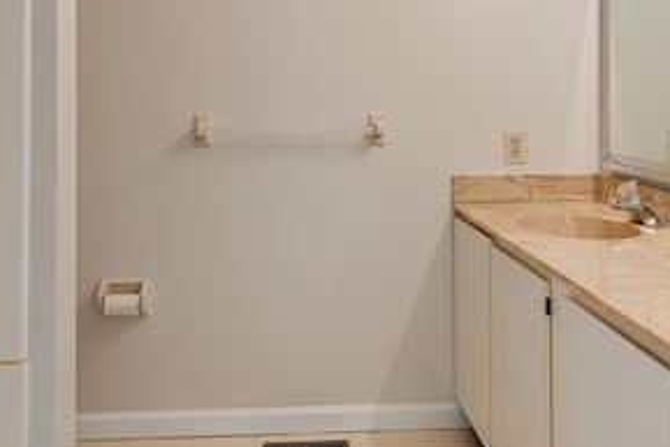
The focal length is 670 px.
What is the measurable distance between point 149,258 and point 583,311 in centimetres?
156

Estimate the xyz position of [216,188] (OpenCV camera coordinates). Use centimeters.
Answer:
(-42, -13, 241)

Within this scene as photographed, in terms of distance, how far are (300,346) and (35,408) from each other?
1117 millimetres

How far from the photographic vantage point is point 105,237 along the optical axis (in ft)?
7.92

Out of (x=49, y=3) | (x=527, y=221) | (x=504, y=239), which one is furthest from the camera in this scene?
(x=527, y=221)

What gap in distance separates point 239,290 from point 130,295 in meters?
0.37

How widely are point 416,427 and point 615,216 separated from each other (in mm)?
1035

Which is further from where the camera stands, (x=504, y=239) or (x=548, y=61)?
(x=548, y=61)

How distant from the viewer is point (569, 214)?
2.25m

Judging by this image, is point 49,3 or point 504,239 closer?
point 49,3

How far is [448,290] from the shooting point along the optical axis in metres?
2.53

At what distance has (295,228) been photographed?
2451 millimetres

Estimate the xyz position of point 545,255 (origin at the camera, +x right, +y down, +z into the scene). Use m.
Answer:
(0.50, 0.07, 1.61)

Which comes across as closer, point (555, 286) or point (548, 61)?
point (555, 286)

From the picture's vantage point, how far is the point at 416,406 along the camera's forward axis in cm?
256

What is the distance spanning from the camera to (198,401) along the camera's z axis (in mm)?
2519

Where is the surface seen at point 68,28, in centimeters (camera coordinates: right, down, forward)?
(-60, -44, 148)

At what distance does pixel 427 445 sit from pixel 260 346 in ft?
2.20

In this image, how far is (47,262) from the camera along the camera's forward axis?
4.86 feet

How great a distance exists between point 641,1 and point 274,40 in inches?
49.2

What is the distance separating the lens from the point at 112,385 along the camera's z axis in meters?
2.50

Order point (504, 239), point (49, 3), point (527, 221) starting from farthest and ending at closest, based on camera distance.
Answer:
point (527, 221)
point (504, 239)
point (49, 3)

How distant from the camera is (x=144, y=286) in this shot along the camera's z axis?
2403 mm
